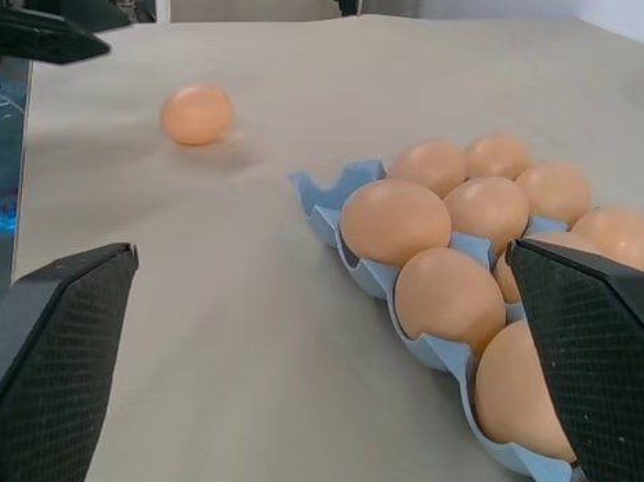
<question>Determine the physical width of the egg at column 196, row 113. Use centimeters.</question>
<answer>4.9 cm</answer>
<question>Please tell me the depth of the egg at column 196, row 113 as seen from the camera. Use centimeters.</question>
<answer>37.2 cm</answer>
